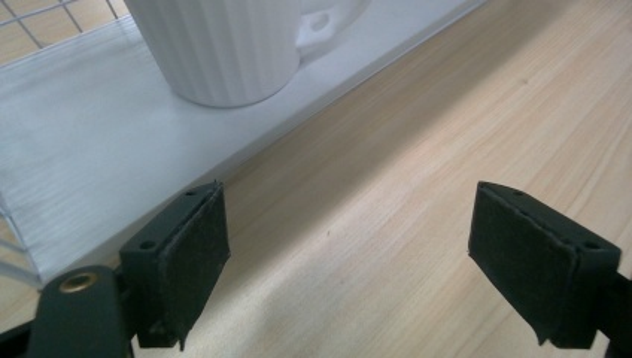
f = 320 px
Between the surface at 26,276 and the surface at 450,17, the one closer to the camera is the surface at 26,276.
From where the picture was taken, the mug at 224,45 is about 5.6 inches away.
From the lens, the surface at 385,158 is about 7.2 inches away.
The depth of the surface at 455,184 is 6.9 inches.
